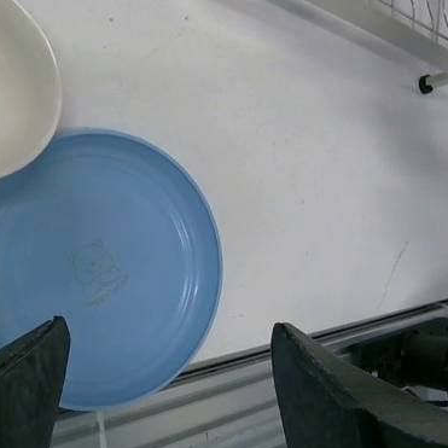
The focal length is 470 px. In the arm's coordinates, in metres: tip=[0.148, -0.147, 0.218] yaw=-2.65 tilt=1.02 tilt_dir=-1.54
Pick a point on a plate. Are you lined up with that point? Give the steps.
Plate: at (98, 237)
Going straight down, the gripper lands at: (2, 294)
Gap right in the image ≈ 0.071 m
Gap up in the image ≈ 0.041 m
Image right, in the arm's axes = (cos(yaw), sin(yaw)) = (cos(-2.65), sin(-2.65)) = (-0.882, -0.472)
Image up, in the arm's axes = (-sin(yaw), cos(yaw)) = (0.472, -0.882)
Move = gap right · image right + gap up · image up = 0.071 · (-0.882, -0.472) + 0.041 · (0.472, -0.882) = (-0.043, -0.070) m
Target = tip + move = (0.148, -0.147) + (-0.043, -0.070) = (0.105, -0.217) m
Length of the move = √((-0.043)² + (-0.070)²) = 0.082 m
Lined up (within 0.02 m)? 0.082 ≥ 0.02, so no
